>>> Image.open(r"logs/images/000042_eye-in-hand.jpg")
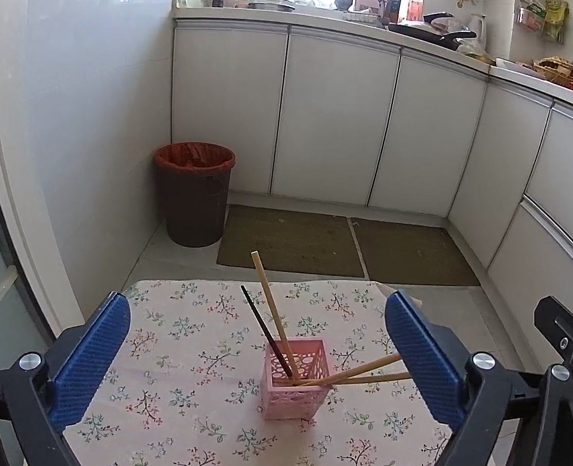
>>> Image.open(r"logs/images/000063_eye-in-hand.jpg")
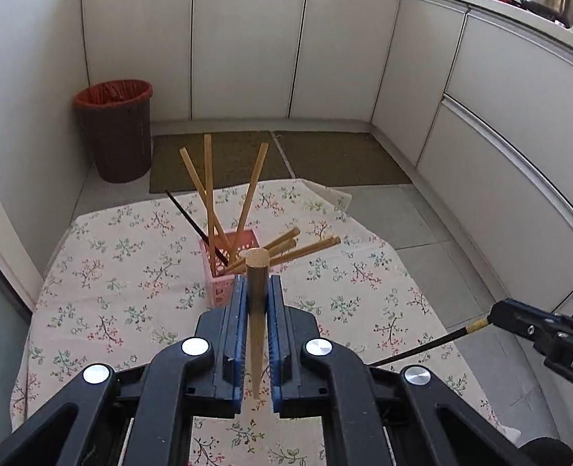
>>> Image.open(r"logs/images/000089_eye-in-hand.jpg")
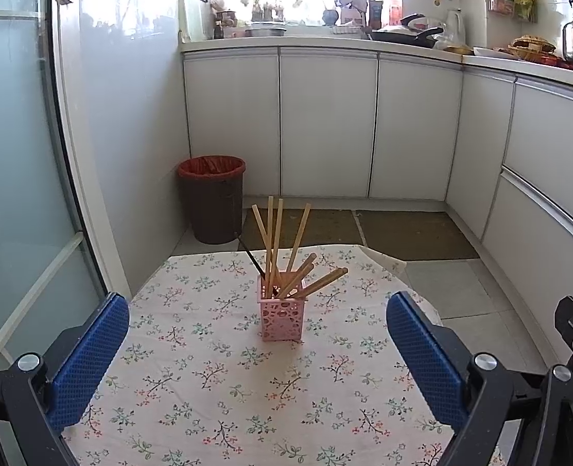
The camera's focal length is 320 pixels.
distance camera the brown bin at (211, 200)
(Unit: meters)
1.137 metres
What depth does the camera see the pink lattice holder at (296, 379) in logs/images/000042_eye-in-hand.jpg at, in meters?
0.358 metres
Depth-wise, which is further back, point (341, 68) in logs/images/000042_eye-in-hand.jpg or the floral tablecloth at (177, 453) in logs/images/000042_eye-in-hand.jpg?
point (341, 68) in logs/images/000042_eye-in-hand.jpg
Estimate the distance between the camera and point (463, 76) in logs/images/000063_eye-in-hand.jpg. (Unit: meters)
0.802 metres
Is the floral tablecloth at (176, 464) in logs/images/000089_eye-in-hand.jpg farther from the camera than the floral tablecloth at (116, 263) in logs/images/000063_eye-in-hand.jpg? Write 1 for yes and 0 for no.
0
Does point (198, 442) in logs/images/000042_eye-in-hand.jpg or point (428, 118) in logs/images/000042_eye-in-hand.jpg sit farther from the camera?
point (428, 118) in logs/images/000042_eye-in-hand.jpg
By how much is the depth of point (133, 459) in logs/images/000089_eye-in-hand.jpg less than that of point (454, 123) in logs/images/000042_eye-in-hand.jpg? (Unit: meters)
0.764 metres
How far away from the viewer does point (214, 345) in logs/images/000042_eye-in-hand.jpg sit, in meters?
0.458 metres
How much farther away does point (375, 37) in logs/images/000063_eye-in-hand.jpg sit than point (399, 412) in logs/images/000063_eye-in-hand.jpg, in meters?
1.007 metres
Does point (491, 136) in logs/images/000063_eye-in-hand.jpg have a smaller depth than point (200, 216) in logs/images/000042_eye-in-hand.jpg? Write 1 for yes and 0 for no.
1
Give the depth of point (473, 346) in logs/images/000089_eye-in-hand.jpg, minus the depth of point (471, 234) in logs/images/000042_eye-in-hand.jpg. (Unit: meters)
-0.339 metres
